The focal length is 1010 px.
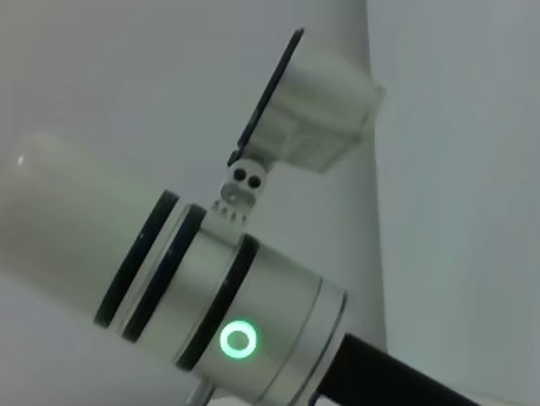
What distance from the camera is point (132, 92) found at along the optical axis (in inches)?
29.76

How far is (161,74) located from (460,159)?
9.08 inches

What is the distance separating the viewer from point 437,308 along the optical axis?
0.782m

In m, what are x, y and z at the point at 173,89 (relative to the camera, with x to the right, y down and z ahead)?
(-0.073, -0.085, 0.771)

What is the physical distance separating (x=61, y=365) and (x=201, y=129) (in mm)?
206

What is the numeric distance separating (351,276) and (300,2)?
228 mm

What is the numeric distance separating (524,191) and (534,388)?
0.137 meters

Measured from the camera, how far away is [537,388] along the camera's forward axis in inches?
27.14

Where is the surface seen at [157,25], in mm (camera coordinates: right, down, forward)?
(-82, -130, 763)

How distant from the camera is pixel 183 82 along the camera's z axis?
77.4 cm

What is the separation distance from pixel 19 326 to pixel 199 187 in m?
0.170

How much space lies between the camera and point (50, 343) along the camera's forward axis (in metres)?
0.738

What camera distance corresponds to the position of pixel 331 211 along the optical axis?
0.841 metres

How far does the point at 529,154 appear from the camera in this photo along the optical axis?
679mm

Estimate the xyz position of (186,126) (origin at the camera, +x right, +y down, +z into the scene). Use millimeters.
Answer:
(-63, -58, 777)

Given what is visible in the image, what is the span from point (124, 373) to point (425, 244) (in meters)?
0.253

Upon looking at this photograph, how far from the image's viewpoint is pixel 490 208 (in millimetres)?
717

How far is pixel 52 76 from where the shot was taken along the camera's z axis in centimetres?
72.6
